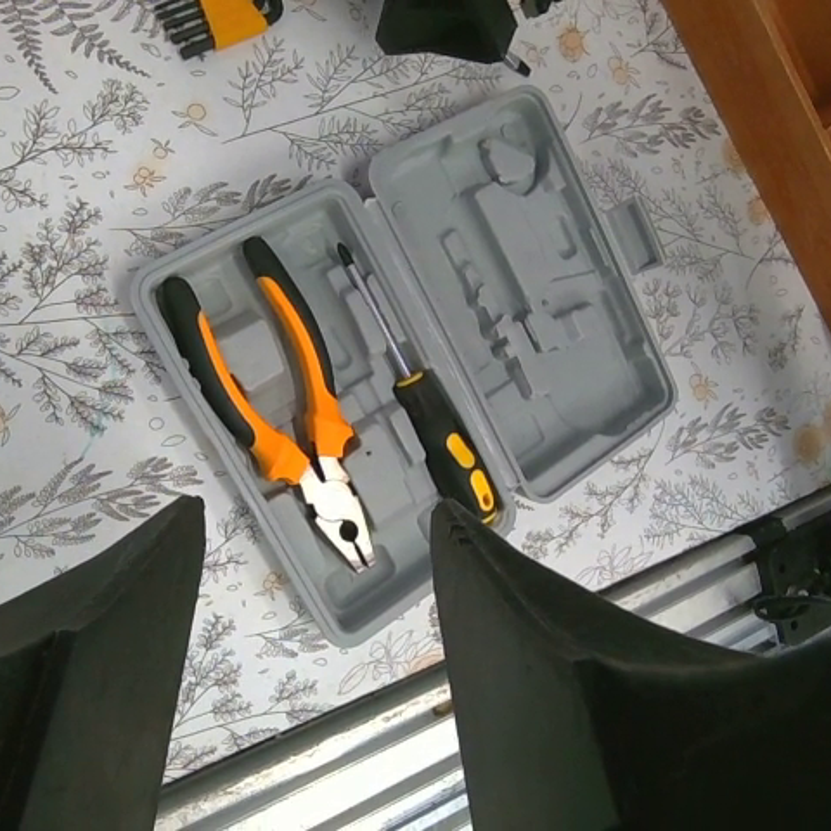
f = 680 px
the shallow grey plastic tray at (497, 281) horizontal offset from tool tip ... 0.095 metres to the right
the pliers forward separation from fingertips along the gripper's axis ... 0.095 metres
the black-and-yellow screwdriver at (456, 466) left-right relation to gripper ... Right
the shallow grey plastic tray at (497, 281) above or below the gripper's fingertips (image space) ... Above
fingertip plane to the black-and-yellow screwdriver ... 0.117 metres
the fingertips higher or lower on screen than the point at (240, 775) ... Higher
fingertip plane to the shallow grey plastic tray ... 0.212 metres
